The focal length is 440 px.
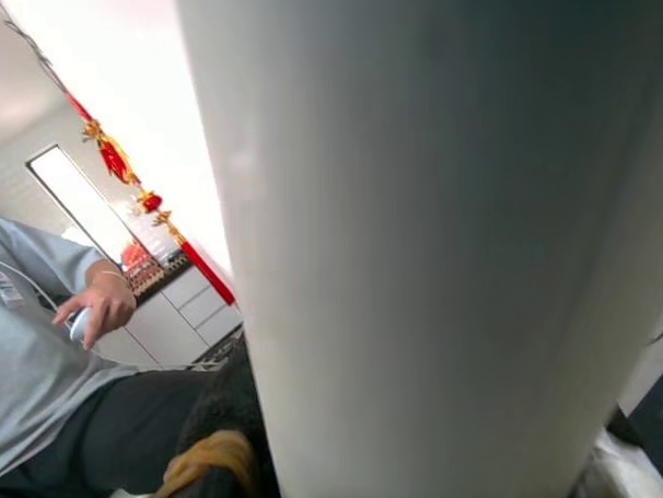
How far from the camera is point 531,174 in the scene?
46 millimetres

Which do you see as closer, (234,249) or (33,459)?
(234,249)

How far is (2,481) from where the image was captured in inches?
28.64

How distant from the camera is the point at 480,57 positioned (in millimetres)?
44

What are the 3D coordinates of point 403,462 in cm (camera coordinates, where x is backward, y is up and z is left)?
(-6.3, -3.1, -1.0)

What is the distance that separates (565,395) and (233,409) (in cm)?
4.9

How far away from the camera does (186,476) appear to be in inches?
2.56

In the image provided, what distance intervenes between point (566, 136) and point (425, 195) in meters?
0.02

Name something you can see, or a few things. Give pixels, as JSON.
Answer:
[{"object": "person", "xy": [54, 352]}]

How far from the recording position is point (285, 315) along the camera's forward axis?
60 mm

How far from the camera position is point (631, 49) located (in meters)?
0.04

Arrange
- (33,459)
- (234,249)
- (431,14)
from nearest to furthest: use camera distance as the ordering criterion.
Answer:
1. (431,14)
2. (234,249)
3. (33,459)

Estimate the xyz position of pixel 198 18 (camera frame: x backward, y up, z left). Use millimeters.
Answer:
(-51, 27, 16)

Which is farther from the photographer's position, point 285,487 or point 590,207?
point 285,487

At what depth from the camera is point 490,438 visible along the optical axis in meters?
0.06

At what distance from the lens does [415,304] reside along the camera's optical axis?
0.05 metres

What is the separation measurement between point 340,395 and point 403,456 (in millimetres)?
14

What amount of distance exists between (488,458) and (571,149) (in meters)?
0.04
